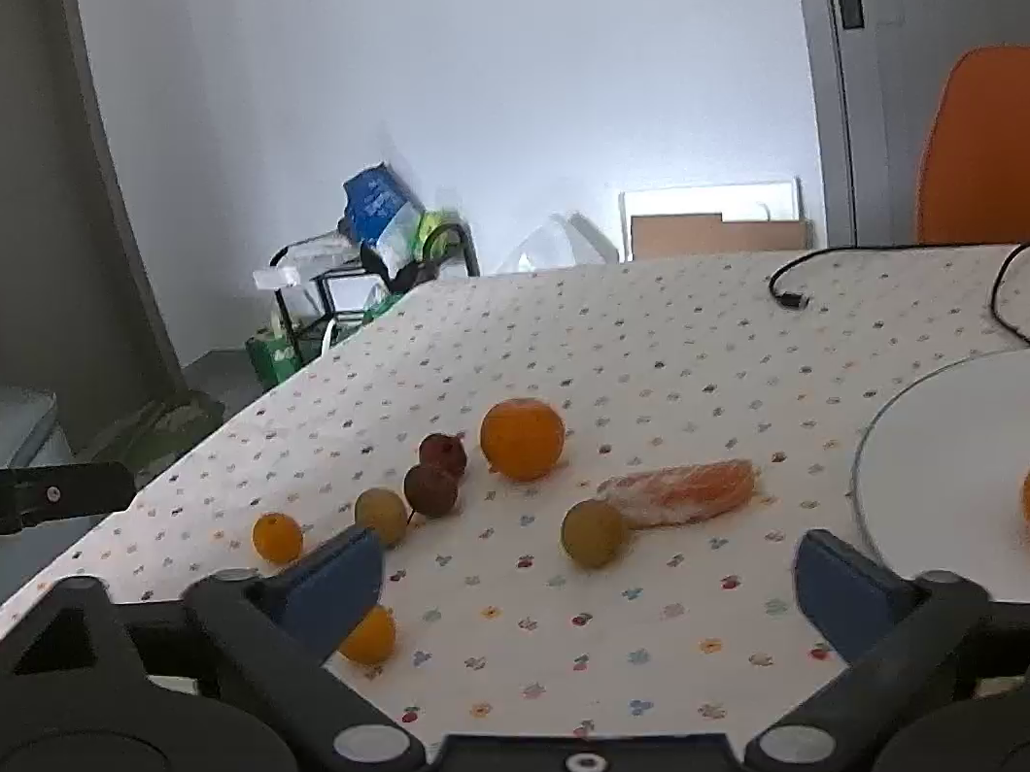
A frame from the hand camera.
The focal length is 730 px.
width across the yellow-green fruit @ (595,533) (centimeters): 3
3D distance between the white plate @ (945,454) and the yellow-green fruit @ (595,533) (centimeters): 15
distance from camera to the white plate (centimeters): 27
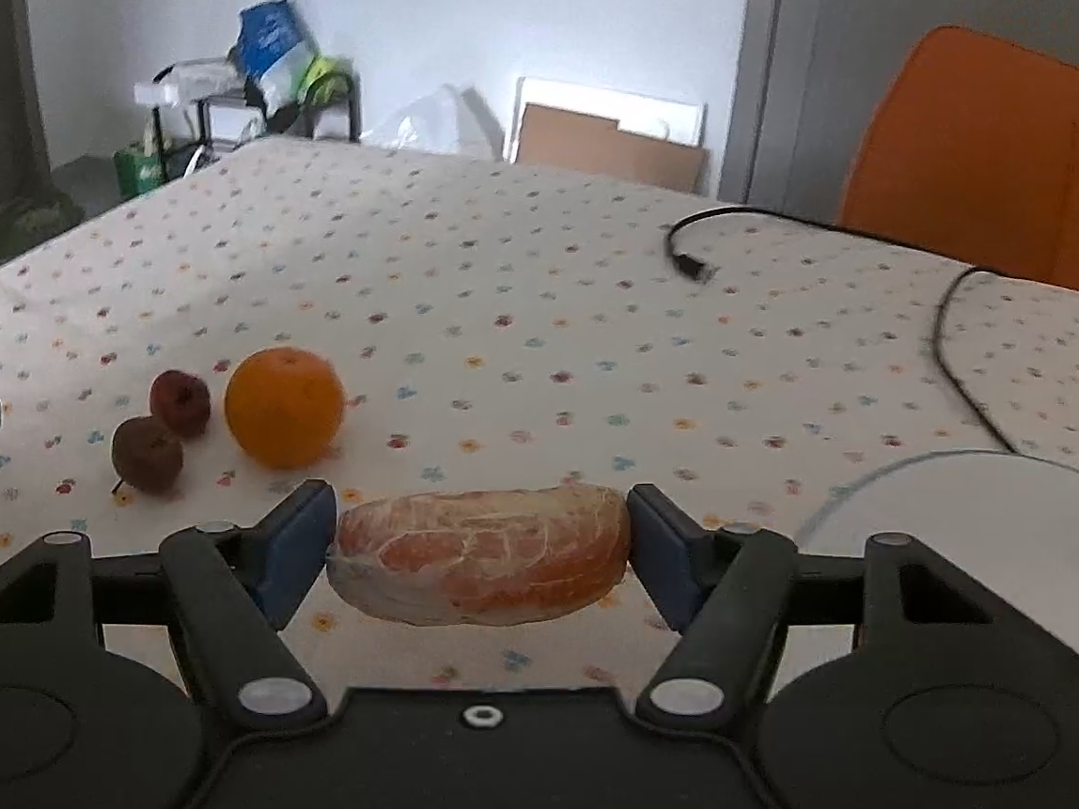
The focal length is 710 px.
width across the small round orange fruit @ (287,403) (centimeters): 4
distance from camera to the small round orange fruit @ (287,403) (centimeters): 22
